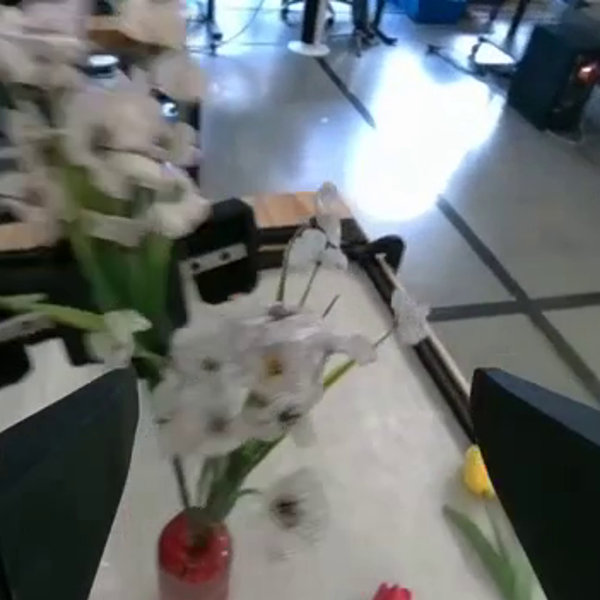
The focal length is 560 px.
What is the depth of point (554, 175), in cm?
295.5
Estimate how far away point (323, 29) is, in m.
4.279
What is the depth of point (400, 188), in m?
2.695
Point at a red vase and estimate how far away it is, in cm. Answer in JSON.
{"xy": [194, 556], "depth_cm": 35.6}
